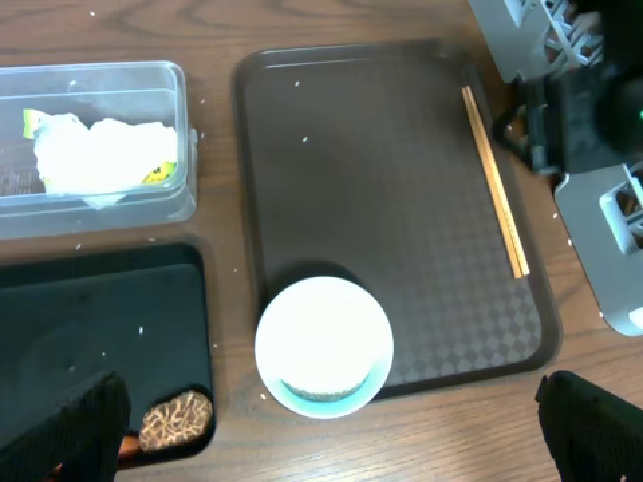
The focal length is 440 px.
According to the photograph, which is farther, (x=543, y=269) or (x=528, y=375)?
(x=543, y=269)

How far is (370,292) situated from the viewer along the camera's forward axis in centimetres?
44.3

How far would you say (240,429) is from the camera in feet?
1.303

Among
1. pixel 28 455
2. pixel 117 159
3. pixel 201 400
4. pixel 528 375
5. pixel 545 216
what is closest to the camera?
pixel 28 455

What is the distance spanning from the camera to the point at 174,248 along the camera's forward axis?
0.448 m

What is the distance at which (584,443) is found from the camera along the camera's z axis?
79 mm

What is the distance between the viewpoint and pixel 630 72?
0.254 metres

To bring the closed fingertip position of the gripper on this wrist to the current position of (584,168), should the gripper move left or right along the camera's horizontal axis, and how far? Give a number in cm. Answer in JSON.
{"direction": "right", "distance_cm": 17.5}

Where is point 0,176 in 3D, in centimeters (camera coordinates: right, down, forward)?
(-33.8, -6.9, 46.7)

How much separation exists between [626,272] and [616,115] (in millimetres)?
216

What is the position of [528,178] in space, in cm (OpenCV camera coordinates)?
(24.2, -7.3, 49.7)

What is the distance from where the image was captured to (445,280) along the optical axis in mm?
451

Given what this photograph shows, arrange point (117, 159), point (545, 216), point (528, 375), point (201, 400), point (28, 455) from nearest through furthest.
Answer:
point (28, 455) < point (201, 400) < point (528, 375) < point (117, 159) < point (545, 216)

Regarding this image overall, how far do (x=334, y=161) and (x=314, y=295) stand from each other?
0.167 m

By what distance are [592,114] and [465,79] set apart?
0.288 m

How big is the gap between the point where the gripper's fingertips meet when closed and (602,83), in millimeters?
280

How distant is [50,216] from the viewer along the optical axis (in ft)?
1.323

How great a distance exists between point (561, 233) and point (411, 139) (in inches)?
7.85

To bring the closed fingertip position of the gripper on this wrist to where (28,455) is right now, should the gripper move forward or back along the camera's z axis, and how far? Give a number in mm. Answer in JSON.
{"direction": "back", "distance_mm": 28}

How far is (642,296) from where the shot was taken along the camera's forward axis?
1.297 ft

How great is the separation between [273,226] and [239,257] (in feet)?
0.159

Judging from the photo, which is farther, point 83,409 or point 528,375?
point 528,375

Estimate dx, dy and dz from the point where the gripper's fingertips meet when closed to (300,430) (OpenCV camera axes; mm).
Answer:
(-21, 140, 304)

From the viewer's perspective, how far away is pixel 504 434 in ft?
1.332

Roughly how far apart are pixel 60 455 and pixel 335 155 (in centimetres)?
44.2

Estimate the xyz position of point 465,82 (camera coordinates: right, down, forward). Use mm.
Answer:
(180, -198, 535)
